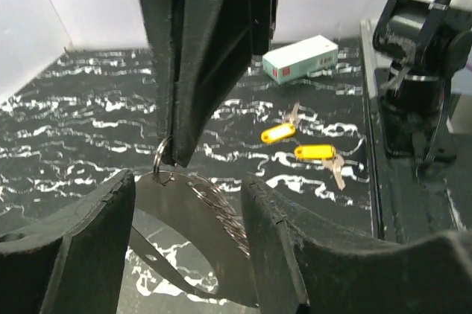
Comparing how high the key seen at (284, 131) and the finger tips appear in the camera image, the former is higher.
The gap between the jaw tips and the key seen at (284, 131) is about 32.4 centimeters.
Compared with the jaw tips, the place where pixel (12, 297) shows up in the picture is lower.
